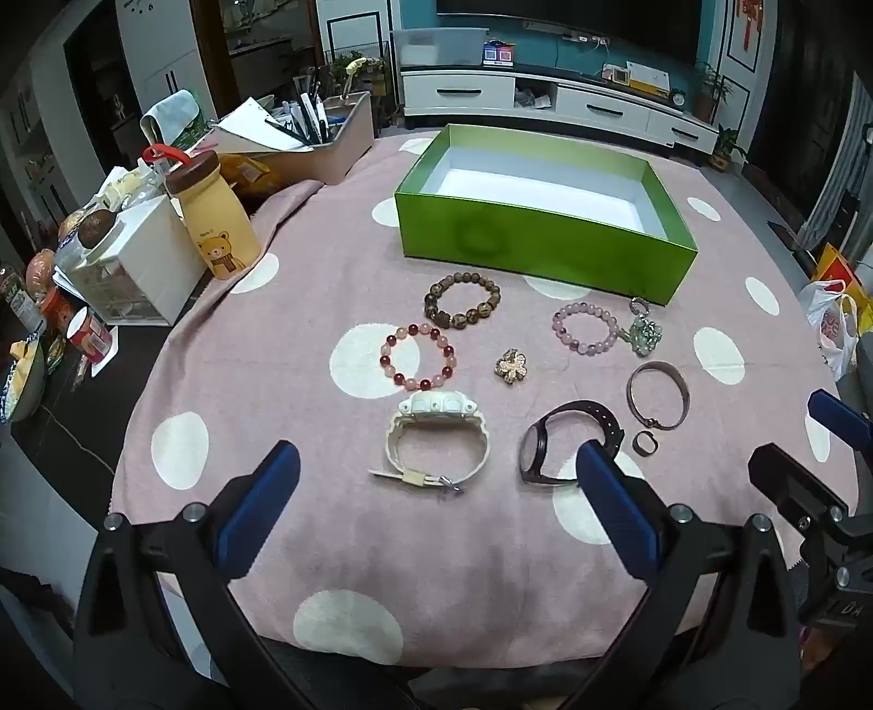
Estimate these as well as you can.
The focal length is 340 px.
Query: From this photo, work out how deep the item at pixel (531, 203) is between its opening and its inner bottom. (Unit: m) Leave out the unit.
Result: 0.071
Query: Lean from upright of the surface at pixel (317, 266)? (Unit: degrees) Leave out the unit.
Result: 90
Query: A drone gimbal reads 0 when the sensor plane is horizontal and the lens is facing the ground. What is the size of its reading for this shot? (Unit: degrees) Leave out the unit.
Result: 33
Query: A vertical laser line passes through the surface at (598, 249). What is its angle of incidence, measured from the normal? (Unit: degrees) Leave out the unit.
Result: 89
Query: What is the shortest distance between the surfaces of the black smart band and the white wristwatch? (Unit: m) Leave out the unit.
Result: 0.021
